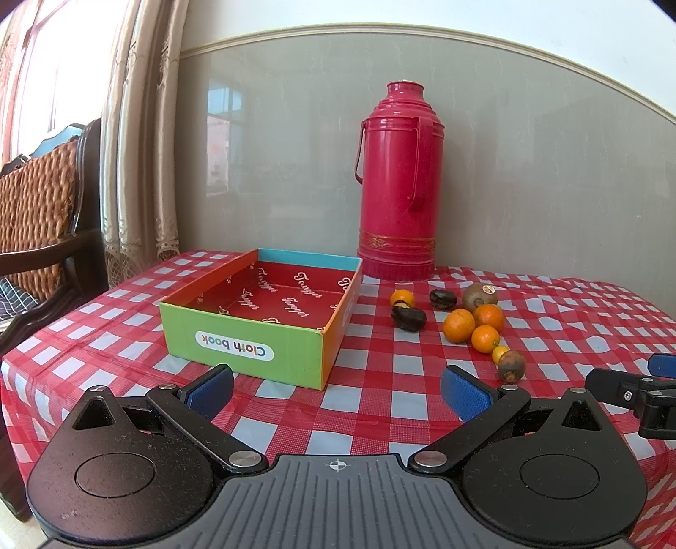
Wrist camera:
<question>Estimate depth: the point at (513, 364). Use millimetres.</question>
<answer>Depth: 256 mm.</answer>
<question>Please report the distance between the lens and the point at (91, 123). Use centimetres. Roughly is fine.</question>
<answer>Roughly 59 cm.</answer>
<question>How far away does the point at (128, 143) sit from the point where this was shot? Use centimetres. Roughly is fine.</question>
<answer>About 56 cm.</answer>
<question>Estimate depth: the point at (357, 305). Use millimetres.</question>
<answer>Roughly 438 mm.</answer>
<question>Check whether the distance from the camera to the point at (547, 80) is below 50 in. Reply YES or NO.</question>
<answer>YES.</answer>
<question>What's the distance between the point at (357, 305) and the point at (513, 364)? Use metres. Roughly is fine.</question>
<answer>roughly 0.23 m</answer>
